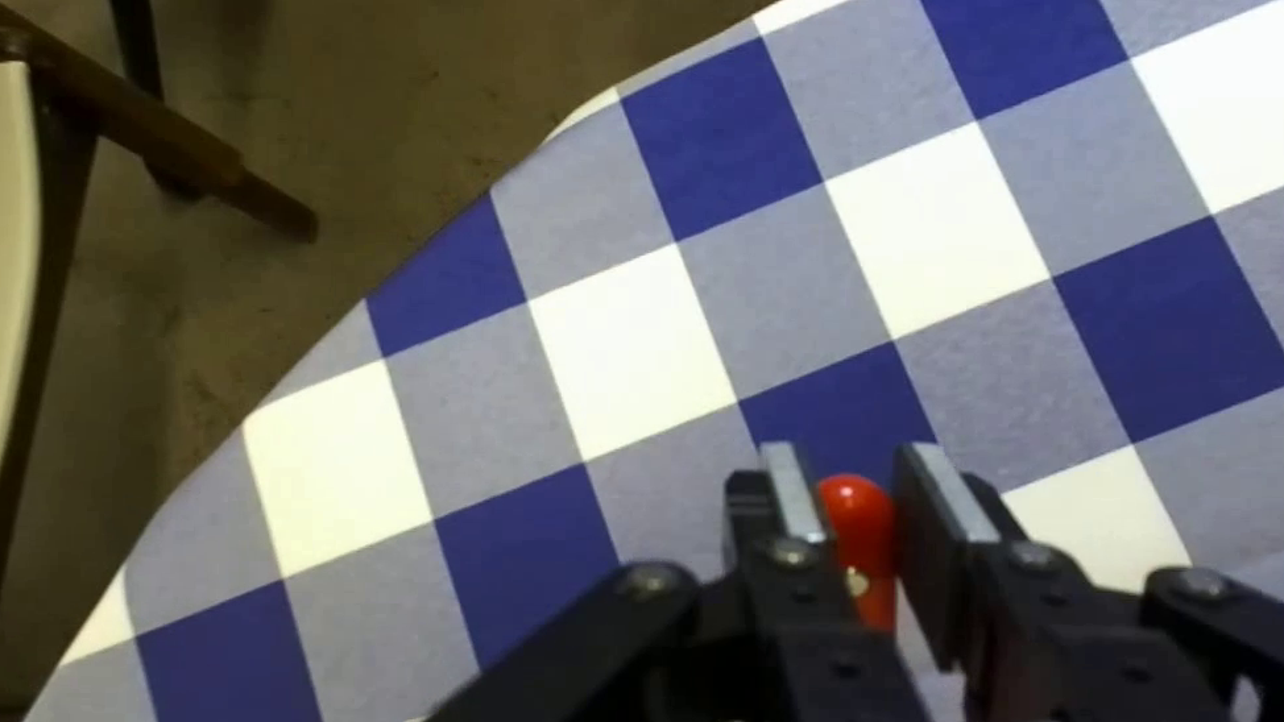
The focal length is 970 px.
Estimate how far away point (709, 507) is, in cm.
23.3
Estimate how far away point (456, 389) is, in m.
0.245
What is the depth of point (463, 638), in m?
0.234
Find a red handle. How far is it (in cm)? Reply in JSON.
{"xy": [856, 507], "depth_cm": 16.1}
